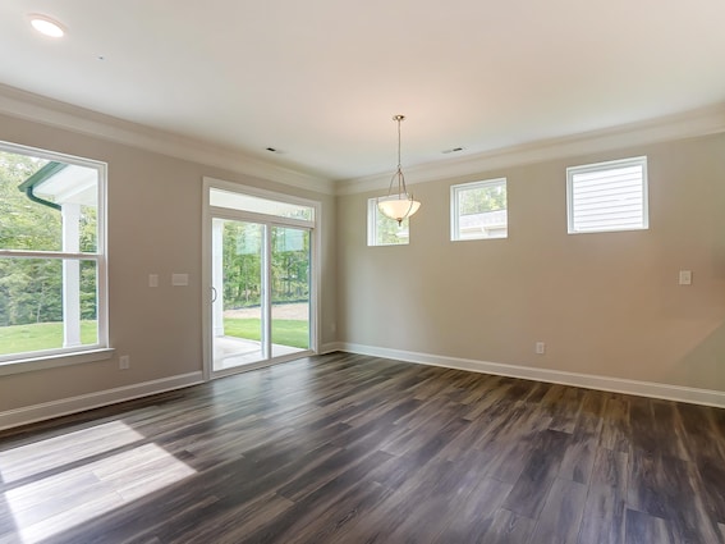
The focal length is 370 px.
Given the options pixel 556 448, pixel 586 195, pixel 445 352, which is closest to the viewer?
pixel 556 448

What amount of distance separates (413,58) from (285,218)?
132 inches

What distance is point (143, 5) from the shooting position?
85.8 inches

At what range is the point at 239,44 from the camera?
2524 millimetres

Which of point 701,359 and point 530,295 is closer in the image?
point 701,359

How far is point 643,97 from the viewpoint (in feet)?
10.4

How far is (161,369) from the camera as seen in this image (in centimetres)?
417

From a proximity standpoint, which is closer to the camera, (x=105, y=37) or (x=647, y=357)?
(x=105, y=37)

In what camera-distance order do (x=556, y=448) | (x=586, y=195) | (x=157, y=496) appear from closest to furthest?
(x=157, y=496) < (x=556, y=448) < (x=586, y=195)

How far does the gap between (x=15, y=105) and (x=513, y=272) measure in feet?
17.0

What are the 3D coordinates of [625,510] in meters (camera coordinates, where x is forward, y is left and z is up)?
(1.93, -1.43, -1.29)

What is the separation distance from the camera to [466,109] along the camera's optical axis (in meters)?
3.44

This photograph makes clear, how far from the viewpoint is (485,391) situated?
158 inches

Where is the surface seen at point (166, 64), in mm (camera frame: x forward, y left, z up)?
(2786, 1435, 1527)

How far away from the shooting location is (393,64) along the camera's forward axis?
8.93 ft

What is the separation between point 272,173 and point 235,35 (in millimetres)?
2876

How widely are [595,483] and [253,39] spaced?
3.56 metres

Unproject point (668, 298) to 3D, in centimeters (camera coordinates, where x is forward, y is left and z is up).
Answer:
(362, -312, -27)

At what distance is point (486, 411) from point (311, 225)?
379 cm

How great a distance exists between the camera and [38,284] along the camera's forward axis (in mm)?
3447

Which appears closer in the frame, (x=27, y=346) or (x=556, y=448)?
(x=556, y=448)

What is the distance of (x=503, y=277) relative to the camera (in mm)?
4630

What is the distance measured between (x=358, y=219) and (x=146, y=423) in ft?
13.0
